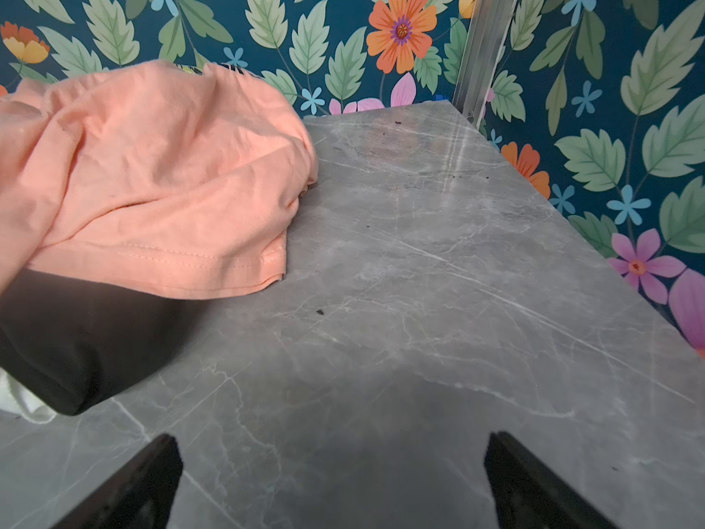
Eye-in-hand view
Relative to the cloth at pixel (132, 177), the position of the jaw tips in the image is lower.
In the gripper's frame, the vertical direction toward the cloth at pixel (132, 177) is up.
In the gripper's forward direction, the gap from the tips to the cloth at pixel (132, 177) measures 13.1 cm.
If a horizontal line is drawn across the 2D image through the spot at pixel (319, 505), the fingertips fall above it.
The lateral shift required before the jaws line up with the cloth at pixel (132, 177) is 11.7 cm to the left.
